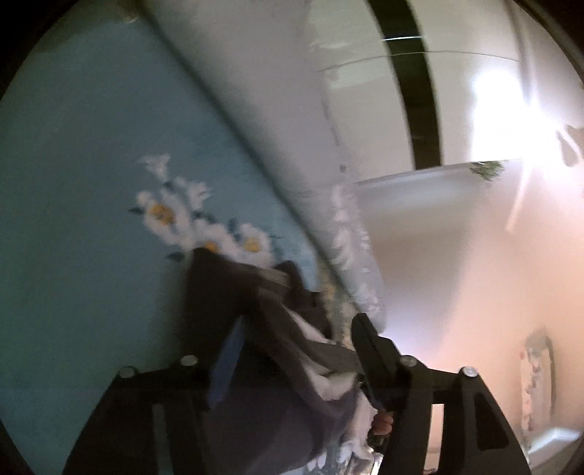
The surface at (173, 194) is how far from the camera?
Around 7.1 inches.
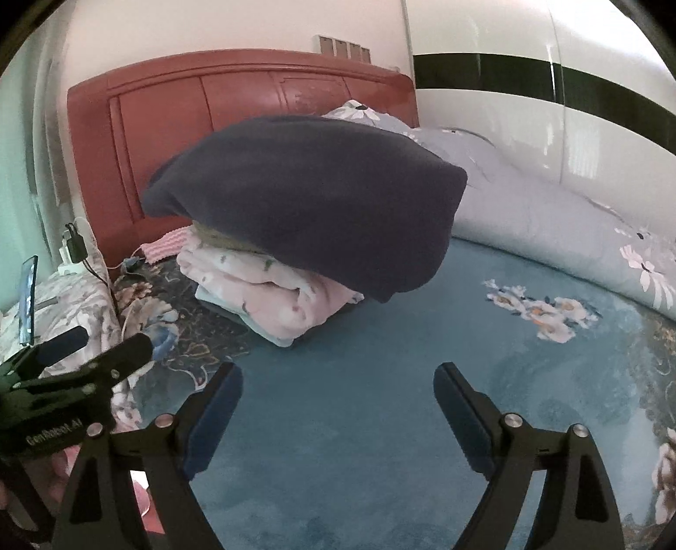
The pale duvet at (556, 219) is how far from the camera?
Around 20.9 inches.
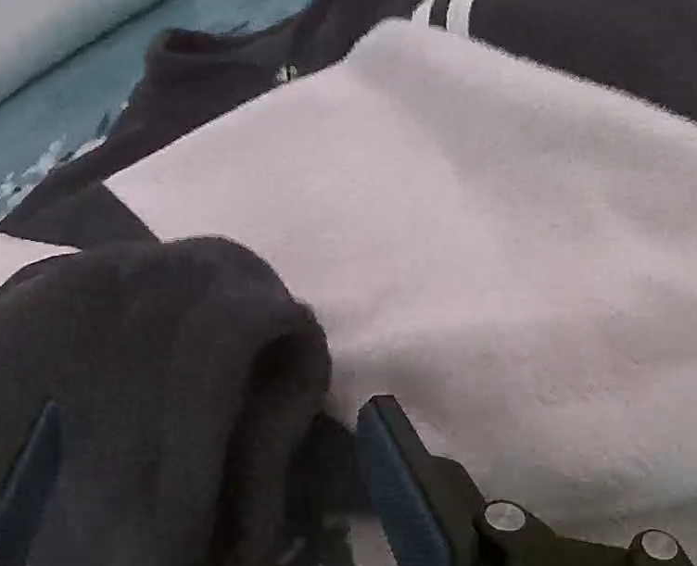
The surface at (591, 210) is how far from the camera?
Around 4.7 inches.
